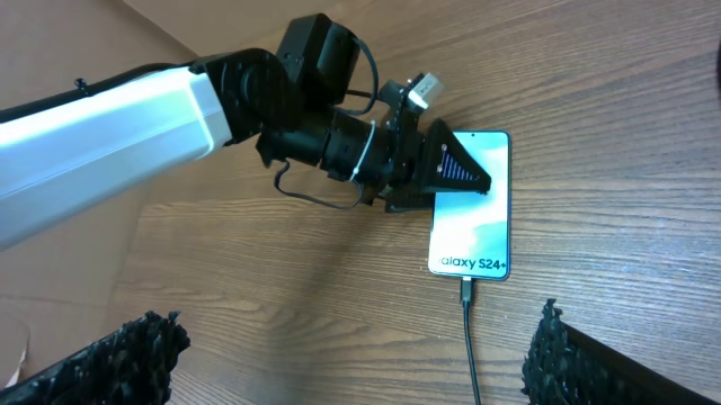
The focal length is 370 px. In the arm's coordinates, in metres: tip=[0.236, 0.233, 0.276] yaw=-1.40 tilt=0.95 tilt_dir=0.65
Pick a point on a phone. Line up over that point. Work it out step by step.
Phone: at (469, 252)
Where the gripper would land: (535, 342)
Error right in the image ≈ -0.048 m
Error up in the image ≈ 0.085 m
Image right, in the arm's axes = (cos(yaw), sin(yaw)) = (cos(-1.40), sin(-1.40)) = (0.170, -0.985)
Image up, in the arm's axes = (-sin(yaw), cos(yaw)) = (0.985, 0.170)
Move = error right × image right + error up × image up = -0.048 × (0.170, -0.985) + 0.085 × (0.985, 0.170) = (0.076, 0.062) m
Target = tip + move = (0.236, 0.233) + (0.076, 0.062) = (0.312, 0.295) m
Distance to move = √(0.076² + 0.062²) = 0.098 m
Lined up before the move (within 0.02 m)? 0.098 ≥ 0.02, so no
